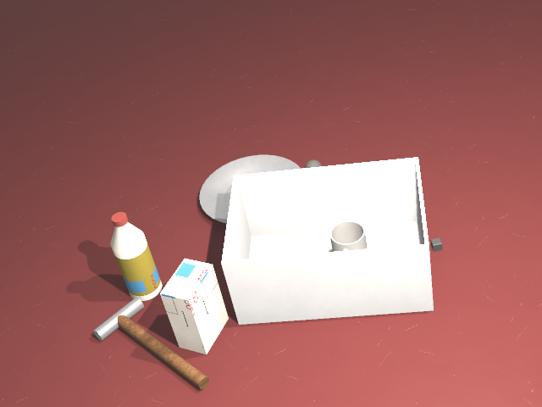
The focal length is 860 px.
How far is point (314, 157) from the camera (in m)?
2.064
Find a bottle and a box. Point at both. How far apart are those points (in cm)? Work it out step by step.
Bottle: pixel (135, 259), depth ≈ 171.6 cm
Box: pixel (195, 305), depth ≈ 157.8 cm
Offset across the image ≈ 15.3 cm
Depth offset = 171.6 − 157.8 = 13.8 cm
Distance = √(offset across the image² + depth offset²) = √(15.3² + 13.8²) = 20.6 cm
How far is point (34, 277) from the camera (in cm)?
190.5
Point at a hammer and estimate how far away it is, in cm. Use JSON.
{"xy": [149, 342], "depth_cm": 166.7}
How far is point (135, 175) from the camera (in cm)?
213.2
